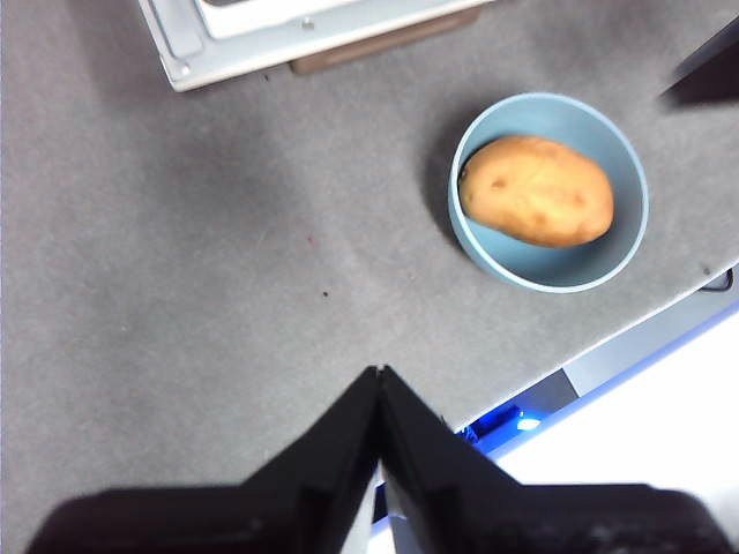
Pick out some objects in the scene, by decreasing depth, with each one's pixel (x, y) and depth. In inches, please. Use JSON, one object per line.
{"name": "blue bowl", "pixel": [568, 120], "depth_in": 12.8}
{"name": "potato", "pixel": [532, 189], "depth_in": 11.9}

